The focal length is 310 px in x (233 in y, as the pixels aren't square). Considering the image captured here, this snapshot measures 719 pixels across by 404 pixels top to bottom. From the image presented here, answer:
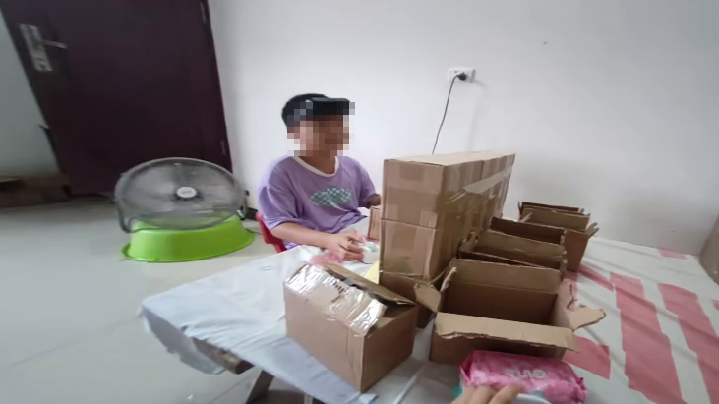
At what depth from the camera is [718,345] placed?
450 mm

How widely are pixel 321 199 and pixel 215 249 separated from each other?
130.3cm

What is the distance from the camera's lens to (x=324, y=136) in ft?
3.844

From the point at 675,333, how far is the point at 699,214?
97.1 centimetres

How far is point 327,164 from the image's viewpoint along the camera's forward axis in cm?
123.0

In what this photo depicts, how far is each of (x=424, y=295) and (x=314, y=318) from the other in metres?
0.181

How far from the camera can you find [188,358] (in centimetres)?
85.1

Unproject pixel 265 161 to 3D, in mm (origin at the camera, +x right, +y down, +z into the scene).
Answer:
(-604, -365, 2423)

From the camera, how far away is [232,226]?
7.371 feet

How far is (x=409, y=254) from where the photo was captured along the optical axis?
55.2 centimetres

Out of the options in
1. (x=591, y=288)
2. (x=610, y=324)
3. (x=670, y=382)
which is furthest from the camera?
(x=591, y=288)

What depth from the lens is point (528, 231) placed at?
2.581 ft

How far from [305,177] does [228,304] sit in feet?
2.012

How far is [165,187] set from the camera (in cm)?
206.4

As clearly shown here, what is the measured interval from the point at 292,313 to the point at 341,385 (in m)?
0.173

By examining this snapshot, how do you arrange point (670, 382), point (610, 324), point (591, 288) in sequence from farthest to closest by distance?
1. point (591, 288)
2. point (610, 324)
3. point (670, 382)

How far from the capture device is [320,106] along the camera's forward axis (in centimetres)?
115.6

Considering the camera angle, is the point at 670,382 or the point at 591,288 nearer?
the point at 670,382

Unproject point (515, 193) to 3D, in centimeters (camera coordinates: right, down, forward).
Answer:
(63.3, -5.0, 114.9)

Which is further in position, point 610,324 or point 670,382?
point 610,324

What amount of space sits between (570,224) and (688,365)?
52.3cm

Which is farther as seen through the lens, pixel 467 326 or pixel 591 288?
pixel 591 288

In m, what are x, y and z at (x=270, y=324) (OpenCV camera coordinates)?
(-0.161, 0.312, 0.660)
